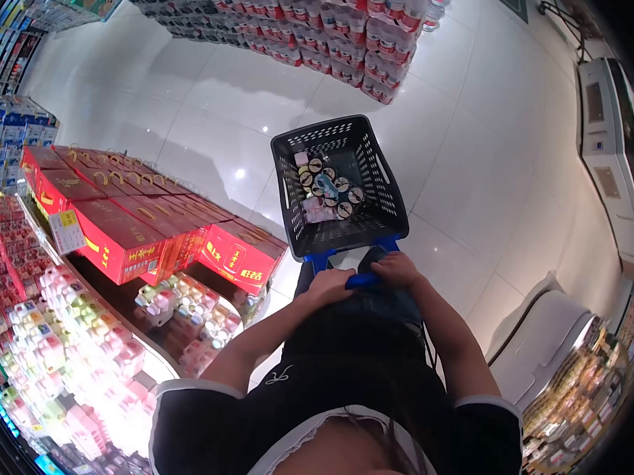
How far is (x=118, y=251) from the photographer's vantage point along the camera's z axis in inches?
18.96

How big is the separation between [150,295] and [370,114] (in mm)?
1356

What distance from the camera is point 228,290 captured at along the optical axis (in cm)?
132.6

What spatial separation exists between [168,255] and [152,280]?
10.9cm

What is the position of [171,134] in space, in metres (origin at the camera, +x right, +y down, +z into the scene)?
(-0.983, -0.721, 1.354)

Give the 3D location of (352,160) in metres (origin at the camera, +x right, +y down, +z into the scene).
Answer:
(0.188, -0.391, 1.190)

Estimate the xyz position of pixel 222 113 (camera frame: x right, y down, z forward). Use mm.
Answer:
(-599, -817, 1365)

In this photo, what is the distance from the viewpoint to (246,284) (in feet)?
3.46

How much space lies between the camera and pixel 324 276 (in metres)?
0.54

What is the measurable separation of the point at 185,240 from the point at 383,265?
2.327ft

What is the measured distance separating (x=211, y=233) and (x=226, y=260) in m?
0.14

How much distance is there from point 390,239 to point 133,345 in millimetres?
823

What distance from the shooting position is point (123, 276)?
1.668 feet

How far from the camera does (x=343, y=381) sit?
0.40 m

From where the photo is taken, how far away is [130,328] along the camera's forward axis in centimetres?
54.1

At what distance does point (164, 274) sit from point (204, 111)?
3.627ft

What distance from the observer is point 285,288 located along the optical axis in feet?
4.71

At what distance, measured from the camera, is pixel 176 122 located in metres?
1.28
